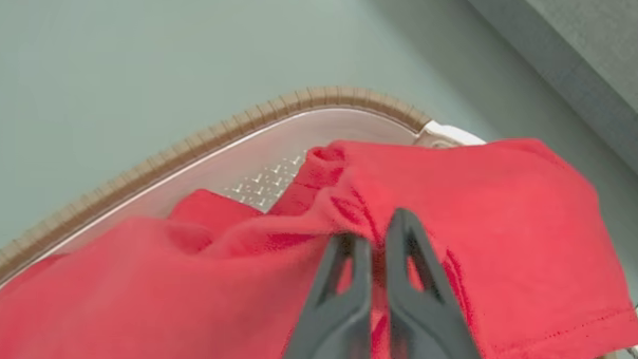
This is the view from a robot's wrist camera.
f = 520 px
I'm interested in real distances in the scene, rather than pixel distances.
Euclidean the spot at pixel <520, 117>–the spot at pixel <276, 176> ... 26.5 cm
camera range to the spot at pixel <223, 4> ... 48.0 cm
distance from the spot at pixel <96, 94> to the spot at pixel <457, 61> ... 31.5 cm
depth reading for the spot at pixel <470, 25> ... 48.9 cm
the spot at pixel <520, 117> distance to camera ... 45.4 cm
